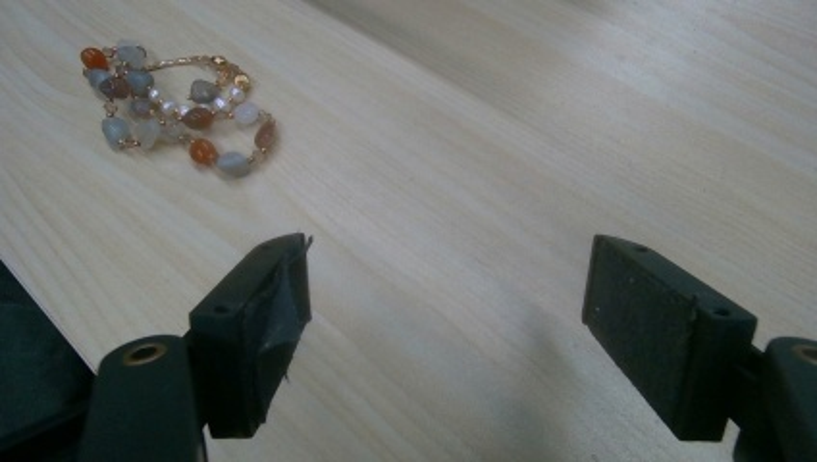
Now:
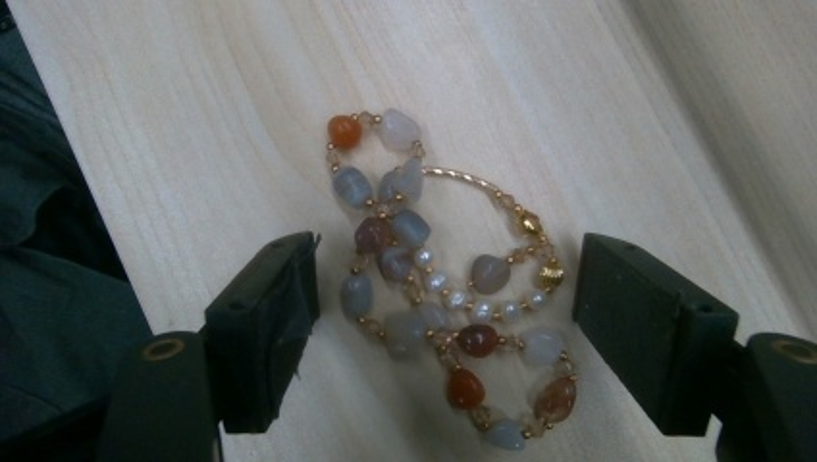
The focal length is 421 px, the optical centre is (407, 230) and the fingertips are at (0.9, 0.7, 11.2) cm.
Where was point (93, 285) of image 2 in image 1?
out of view
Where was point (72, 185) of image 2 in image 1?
out of view
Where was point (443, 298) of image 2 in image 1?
[176, 114]
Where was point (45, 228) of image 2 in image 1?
out of view
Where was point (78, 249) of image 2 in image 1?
out of view
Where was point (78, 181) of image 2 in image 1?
out of view
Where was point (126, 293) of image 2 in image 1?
out of view
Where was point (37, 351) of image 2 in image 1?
out of view
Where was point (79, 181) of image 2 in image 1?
out of view
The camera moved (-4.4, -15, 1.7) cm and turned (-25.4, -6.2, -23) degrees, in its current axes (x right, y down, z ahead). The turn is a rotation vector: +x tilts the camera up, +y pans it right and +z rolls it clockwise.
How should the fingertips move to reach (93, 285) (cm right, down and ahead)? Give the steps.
Same point in image 1: out of view, so can't triangulate
Estimated depth ≈ 17.8 cm
Right of the camera ≈ -13.5 cm
Down from the camera ≈ 2.4 cm
Offset = (right, down, depth) − fingertips = (-13.5, 2.4, 17.8) − (0.9, 0.7, 11.2) = (-14.4, 1.7, 6.6) cm
Between the fingers? no
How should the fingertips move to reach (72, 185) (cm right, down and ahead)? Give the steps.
Same point in image 1: out of view, so can't triangulate
Estimated depth ≈ 20.1 cm
Right of the camera ≈ -16.2 cm
Down from the camera ≈ -2.2 cm
Offset = (right, down, depth) − fingertips = (-16.2, -2.2, 20.1) − (0.9, 0.7, 11.2) = (-17.1, -2.9, 8.9) cm
Between the fingers? no
